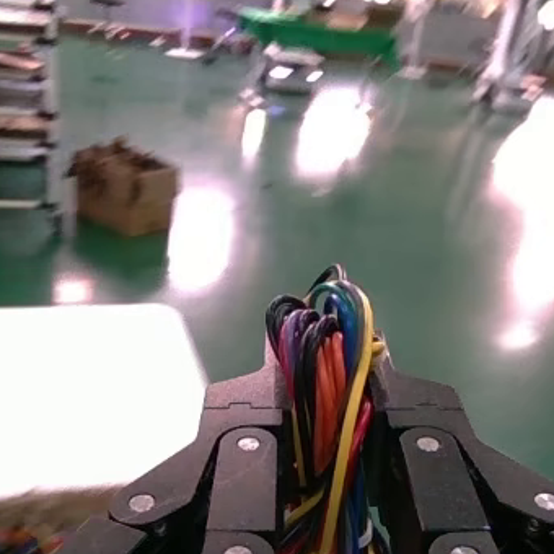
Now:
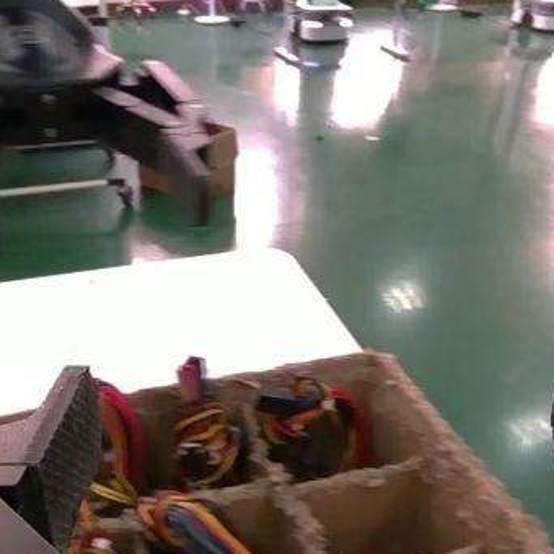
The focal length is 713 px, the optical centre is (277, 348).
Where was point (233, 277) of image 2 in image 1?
[109, 337]
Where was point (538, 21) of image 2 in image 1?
[499, 100]
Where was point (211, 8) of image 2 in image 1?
[184, 43]
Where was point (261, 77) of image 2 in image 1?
[226, 116]
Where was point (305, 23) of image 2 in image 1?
[273, 71]
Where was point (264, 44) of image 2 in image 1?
[233, 85]
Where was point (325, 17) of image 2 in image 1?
[294, 67]
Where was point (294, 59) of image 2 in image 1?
[258, 104]
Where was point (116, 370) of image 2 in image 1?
out of view
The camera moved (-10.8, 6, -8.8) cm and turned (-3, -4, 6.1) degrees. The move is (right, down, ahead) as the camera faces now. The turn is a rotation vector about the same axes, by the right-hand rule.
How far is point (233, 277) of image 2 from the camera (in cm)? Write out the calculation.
Same point in image 1: (109, 337)
Lens distortion: small
With the camera's turn undone = (109, 337) rotated by (3, 4, -6.1) degrees = (158, 315)
Disparity in x = 158 - 233 = -75 px
Pixels from centre = 158 - 277 = -119 px
Depth = (focal length * move right - pixels from centre * move ahead) / disparity = (713 * (-10.8) - (-119) * (-8.8)) / (-75) = (-7700.4 - 1047.2) / (-75) = -8747.6 / (-75) = 116.6 cm
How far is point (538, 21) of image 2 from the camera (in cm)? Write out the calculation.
Same point in image 1: (499, 100)
Lens distortion: small
With the camera's turn undone = (499, 100) rotated by (3, 4, -6.1) degrees = (529, 25)
Disparity in x = 529 - 538 = -9 px, too small to triangulate
Depth by eye: about 646.4 cm
